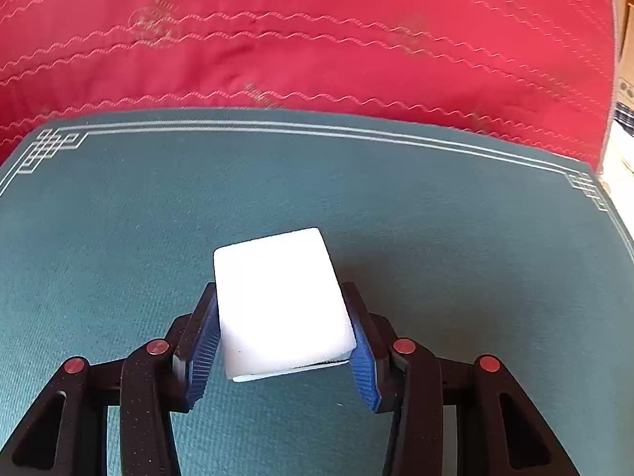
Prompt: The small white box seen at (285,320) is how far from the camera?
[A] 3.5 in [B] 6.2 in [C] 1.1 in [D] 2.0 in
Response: A

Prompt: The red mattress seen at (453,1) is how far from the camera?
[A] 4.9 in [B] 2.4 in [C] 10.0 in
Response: C

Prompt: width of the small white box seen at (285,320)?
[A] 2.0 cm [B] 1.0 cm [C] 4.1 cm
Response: C

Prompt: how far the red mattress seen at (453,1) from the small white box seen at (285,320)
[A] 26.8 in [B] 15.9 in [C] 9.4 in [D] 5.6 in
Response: B

